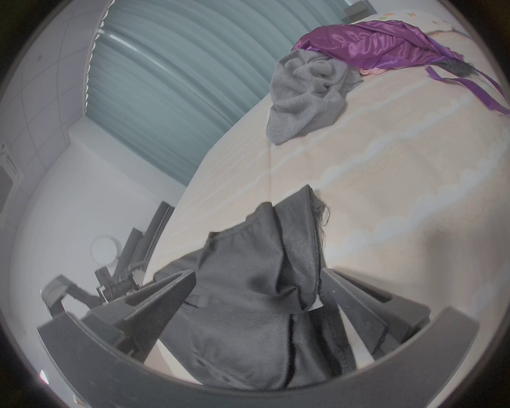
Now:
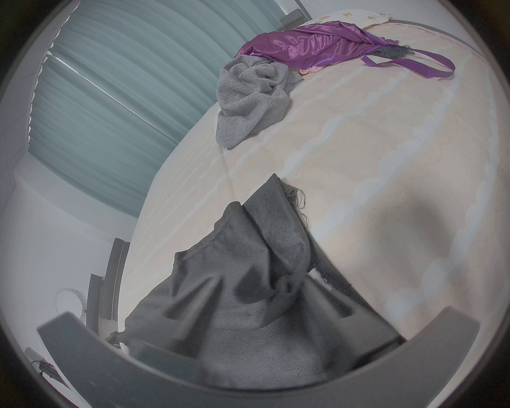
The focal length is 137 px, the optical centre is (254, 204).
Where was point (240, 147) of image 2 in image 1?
[286, 146]
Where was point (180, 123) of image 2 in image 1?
[237, 106]
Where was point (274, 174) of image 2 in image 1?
[307, 185]
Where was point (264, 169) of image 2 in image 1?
[302, 175]
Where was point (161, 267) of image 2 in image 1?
[196, 238]
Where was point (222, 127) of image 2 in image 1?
[272, 122]
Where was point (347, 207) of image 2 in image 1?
[364, 239]
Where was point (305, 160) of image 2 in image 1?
[342, 177]
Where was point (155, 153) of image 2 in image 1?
[210, 131]
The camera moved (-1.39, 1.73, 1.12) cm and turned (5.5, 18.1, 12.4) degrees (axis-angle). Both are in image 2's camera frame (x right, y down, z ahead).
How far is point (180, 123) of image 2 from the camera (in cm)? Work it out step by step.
Same point in image 1: (237, 106)
Lens distortion: too large to triangulate
Estimated depth ≈ 118.0 cm
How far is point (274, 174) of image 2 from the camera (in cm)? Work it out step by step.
Same point in image 1: (307, 185)
Lens distortion: small
With the camera's turn undone = (307, 185) rotated by (-5.5, -18.1, -12.4) degrees = (258, 193)
Disparity in y = 193 - 174 = 19 px
Pixels from centre = 193 - 204 = -11 px
Depth = (focal length · move down - pixels from centre · move ahead) / disparity = (137 · 1.73 - (-11) · 1.12) / 19 = (237.01 - (-12.32)) / 19 = 249.33 / 19 = 13.1 cm
